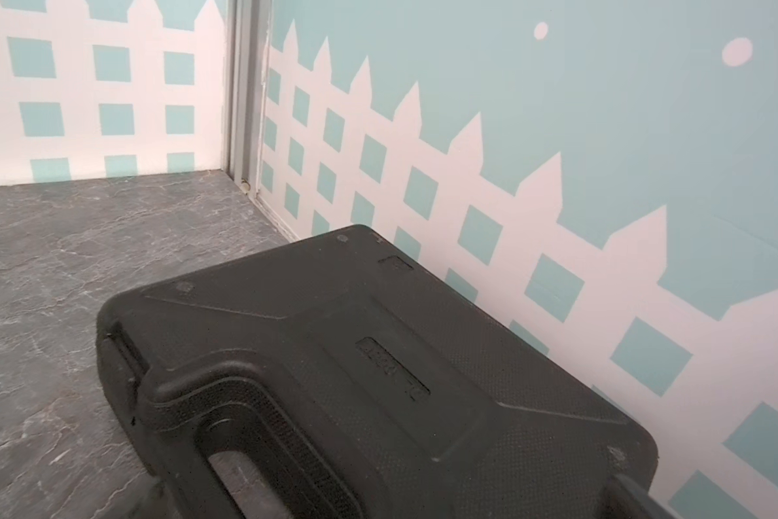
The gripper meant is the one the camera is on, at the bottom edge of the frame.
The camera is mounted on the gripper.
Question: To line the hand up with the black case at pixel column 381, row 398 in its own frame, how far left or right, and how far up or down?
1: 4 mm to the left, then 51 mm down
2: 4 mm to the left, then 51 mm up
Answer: 1

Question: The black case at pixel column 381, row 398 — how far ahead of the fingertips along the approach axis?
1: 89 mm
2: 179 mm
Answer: 1

